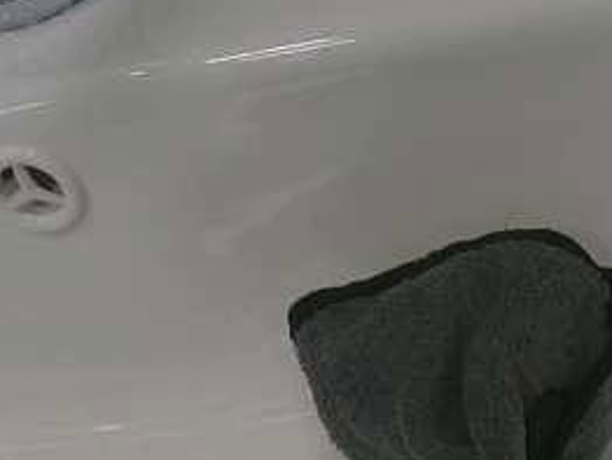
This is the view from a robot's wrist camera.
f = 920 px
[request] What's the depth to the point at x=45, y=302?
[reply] 30.7 cm, roughly.
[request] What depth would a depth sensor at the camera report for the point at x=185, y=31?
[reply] It's roughly 26.2 cm from the lens.
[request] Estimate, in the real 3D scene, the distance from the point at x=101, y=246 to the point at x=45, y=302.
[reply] Around 3.3 cm, point to point.
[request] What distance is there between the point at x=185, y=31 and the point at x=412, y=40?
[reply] Looks like 6.6 cm.
